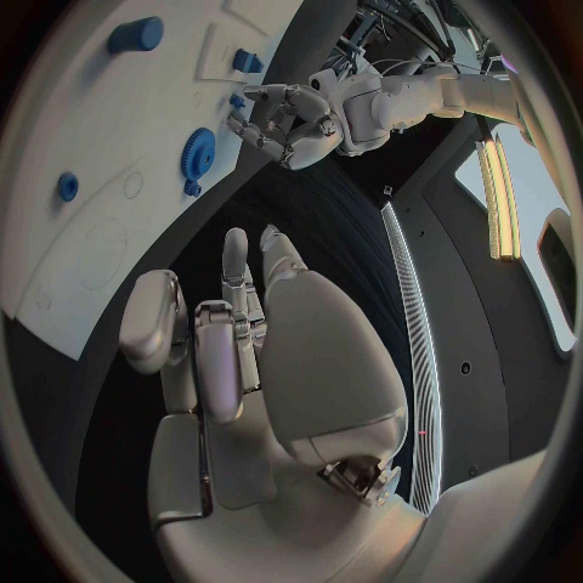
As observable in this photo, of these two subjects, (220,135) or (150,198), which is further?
(220,135)

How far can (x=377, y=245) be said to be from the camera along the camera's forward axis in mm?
1763

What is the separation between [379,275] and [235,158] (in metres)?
1.59

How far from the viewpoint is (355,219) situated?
1.65m

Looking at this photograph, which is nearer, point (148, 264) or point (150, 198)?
point (150, 198)

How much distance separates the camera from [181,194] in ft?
0.63

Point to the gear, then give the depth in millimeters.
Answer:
(199, 151), 161 millimeters

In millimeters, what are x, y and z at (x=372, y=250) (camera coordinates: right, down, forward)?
(910, -333, 1606)

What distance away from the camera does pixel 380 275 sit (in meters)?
1.52

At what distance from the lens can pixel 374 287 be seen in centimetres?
133.7

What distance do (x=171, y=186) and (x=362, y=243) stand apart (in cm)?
164.0

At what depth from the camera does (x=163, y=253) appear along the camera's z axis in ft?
0.75

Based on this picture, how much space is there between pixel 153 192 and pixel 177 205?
64 mm

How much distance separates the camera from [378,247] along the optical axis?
177.7 centimetres

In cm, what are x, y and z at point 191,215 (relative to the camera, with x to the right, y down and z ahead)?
(-18.8, -11.6, 27.7)

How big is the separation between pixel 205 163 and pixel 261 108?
23.1 centimetres

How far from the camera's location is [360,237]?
152.4cm
